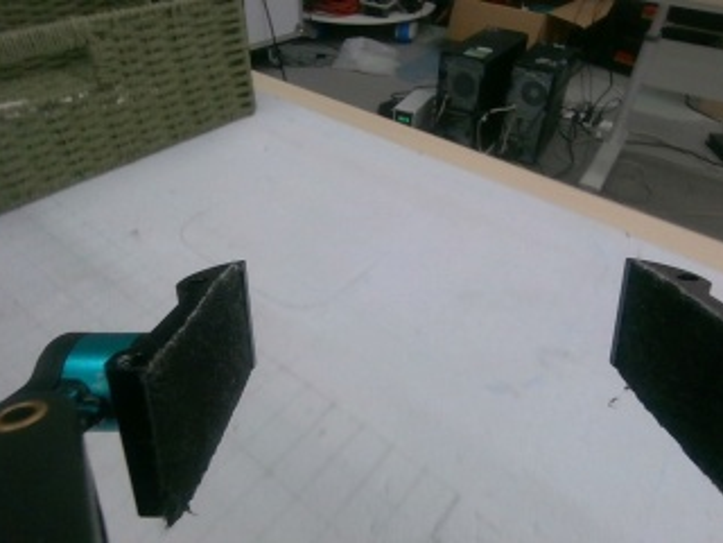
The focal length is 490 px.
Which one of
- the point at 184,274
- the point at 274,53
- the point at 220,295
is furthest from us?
the point at 274,53

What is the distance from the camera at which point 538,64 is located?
5.268ft

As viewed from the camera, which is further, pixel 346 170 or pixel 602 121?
pixel 602 121

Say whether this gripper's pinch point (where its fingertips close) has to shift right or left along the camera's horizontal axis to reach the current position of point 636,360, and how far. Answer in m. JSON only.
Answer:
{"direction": "right", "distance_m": 0.040}

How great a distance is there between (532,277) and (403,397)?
0.457 ft

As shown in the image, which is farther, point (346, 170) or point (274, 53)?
point (274, 53)

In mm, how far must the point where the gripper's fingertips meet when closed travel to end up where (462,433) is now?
165

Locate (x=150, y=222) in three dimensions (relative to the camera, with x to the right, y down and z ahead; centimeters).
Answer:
(-16.3, -3.8, 38.6)

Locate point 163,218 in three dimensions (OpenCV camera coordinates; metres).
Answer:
(-0.155, -0.042, 0.391)

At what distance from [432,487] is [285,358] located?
10.9 cm

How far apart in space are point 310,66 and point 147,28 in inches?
89.29

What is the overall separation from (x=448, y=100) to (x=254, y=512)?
166.0 centimetres

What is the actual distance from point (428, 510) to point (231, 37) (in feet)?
1.47

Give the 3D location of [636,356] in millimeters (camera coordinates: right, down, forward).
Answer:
(53, 16, 93)

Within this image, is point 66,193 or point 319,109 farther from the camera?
point 319,109

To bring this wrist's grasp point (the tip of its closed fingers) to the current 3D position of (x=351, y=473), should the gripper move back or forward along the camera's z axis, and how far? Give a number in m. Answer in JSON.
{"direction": "forward", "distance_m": 0.124}

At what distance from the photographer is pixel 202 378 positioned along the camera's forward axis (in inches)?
3.10

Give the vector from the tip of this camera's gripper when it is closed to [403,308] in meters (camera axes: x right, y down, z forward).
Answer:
(0.014, 0.018, 0.207)

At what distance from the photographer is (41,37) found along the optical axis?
0.36 meters

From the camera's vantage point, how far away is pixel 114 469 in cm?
23.7

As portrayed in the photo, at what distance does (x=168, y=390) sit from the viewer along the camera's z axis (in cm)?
6.8

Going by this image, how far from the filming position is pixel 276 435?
0.25m

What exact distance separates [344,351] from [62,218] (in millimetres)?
259

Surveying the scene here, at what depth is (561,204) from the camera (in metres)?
0.43

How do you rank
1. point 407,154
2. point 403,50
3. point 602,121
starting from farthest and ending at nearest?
point 403,50, point 602,121, point 407,154

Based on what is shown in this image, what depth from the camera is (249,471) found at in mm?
237

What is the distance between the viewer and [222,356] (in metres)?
0.09
